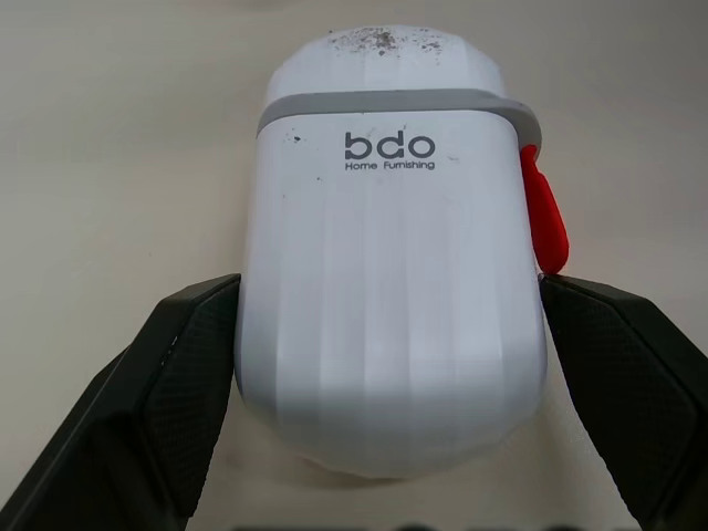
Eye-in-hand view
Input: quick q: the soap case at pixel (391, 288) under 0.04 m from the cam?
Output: no
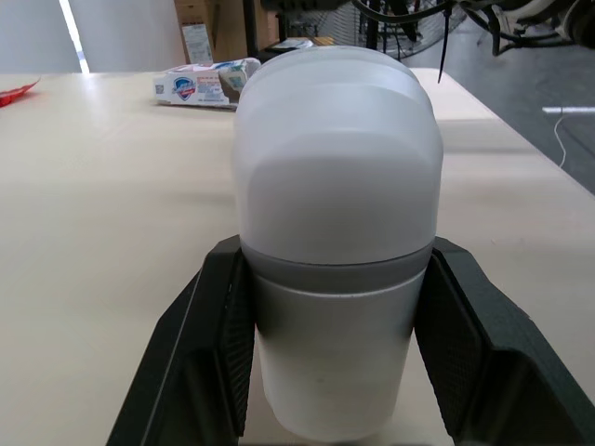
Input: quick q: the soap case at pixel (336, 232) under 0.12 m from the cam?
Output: yes
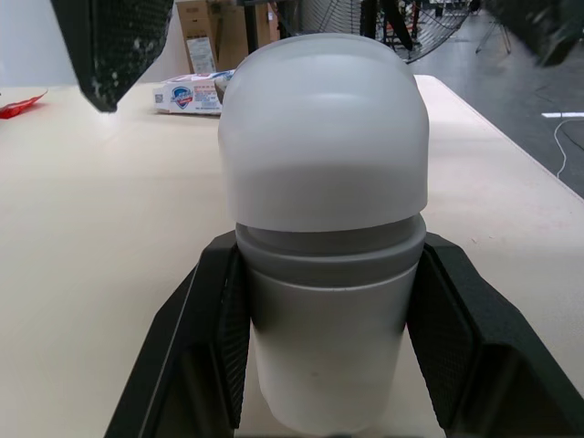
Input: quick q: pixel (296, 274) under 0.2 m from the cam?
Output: yes
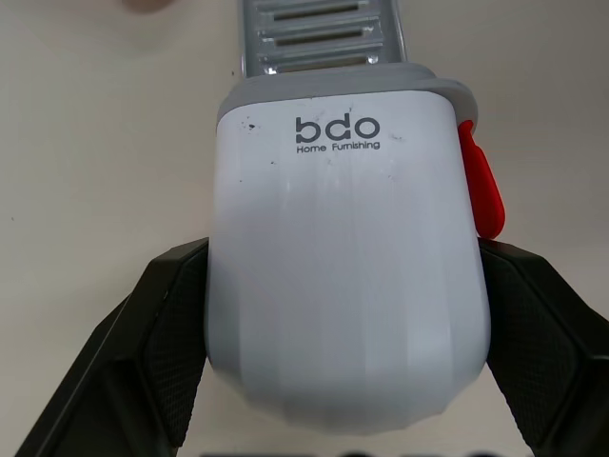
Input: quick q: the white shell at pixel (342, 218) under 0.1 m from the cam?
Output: yes
